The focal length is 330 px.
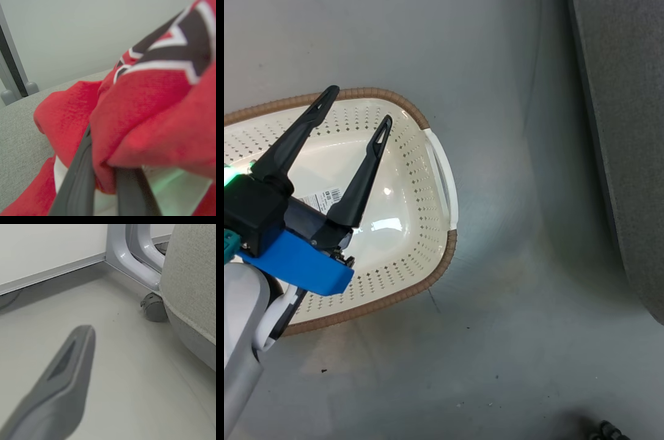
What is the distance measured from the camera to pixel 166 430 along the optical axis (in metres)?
0.491

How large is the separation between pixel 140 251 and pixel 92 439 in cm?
44.2

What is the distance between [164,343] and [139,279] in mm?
148

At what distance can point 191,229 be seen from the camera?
0.437 meters

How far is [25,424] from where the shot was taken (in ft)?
0.246

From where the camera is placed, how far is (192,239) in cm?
43.7

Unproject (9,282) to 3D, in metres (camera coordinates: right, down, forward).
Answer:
(-0.170, -0.087, 0.611)

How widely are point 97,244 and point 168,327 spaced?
228 millimetres

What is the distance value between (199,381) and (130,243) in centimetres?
36.8

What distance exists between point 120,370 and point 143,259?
29.7 centimetres

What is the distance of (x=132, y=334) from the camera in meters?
0.645

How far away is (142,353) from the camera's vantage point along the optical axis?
0.607 m

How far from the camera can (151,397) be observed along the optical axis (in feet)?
1.758

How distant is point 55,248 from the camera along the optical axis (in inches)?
24.72

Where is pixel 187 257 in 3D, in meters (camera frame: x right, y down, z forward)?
(0.113, -0.107, 0.455)

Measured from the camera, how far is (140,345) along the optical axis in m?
0.623

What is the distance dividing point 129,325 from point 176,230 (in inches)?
9.61

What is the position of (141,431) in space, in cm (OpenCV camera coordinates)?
(5.0, 14.5, 48.9)
